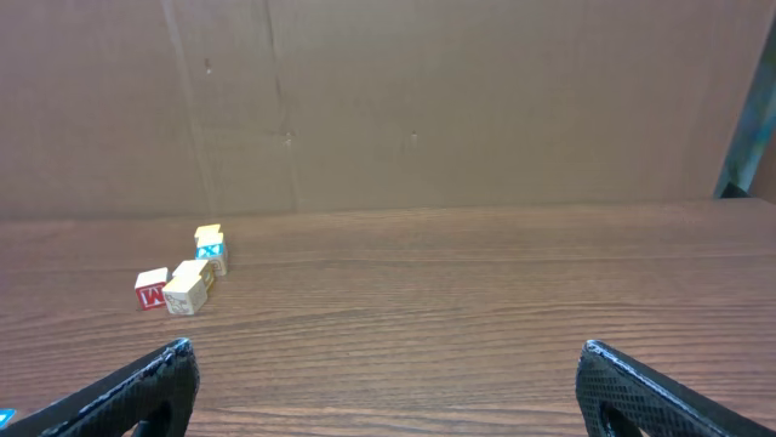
Estimate the distance between the camera and the pale wooden cube at x=184, y=290. Use millimeters. Tell me briefly. -> Roughly 404 mm.
Estimate the distance between the camera and the red-faced block. Use millimeters. Tell me briefly. -> Roughly 424 mm.
Sideways distance, fingertips to the pale wooden cube at x=184, y=290? Use millimeters. Tell me briefly. -> Around 208 mm to the left.
Determine the left-right offset of the red-faced block from the fingertips. Use millimeters. Tell me briefly. -> From here, 254 mm to the left.
